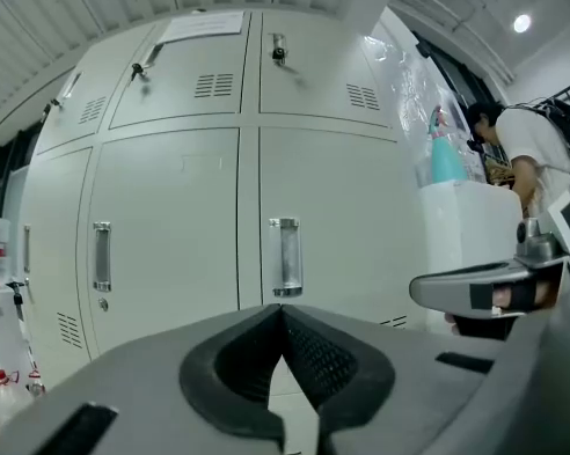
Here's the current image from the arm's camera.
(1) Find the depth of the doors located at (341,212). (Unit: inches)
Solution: 9.9
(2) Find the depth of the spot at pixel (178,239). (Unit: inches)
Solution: 8.5
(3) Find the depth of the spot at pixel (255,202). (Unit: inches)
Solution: 9.2
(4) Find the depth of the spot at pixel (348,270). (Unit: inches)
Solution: 9.6
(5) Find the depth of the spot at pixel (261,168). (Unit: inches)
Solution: 9.5
